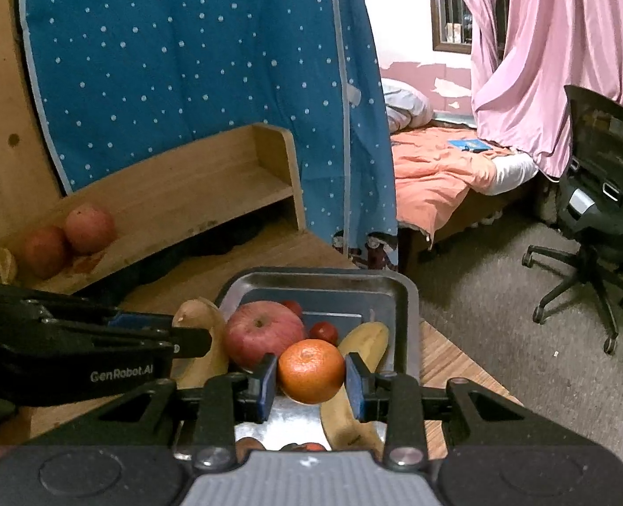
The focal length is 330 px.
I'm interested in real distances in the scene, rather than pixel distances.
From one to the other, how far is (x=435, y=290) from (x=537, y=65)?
5.120ft

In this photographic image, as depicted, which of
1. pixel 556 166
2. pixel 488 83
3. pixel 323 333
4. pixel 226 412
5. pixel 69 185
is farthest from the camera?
pixel 488 83

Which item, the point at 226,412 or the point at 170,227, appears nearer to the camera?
the point at 226,412

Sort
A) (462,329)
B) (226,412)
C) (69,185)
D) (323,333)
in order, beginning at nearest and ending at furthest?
(226,412)
(323,333)
(69,185)
(462,329)

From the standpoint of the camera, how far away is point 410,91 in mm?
1888

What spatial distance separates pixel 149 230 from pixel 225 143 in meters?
0.165

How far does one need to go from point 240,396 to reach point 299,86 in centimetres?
44.1

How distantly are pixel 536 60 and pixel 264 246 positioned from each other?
2060 millimetres

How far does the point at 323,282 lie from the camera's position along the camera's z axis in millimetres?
345

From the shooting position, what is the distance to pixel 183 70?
37.2 centimetres

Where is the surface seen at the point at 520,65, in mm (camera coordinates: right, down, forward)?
(1248, -1167, 1439)

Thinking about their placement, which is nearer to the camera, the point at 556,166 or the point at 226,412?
the point at 226,412

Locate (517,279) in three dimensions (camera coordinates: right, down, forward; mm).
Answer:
(972, 105, 1326)

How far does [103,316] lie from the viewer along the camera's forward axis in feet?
0.605

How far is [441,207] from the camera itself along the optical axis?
3.786 feet

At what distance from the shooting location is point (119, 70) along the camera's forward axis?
0.319 meters

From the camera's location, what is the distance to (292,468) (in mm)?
50

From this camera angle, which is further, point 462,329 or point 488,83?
point 488,83

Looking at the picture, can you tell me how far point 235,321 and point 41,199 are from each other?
0.349 meters

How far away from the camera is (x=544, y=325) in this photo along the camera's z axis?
1.085m

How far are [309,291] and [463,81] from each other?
2.616 metres

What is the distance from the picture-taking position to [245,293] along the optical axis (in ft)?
1.160

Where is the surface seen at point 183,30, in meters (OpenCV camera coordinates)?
(-0.166, -0.299, 0.336)
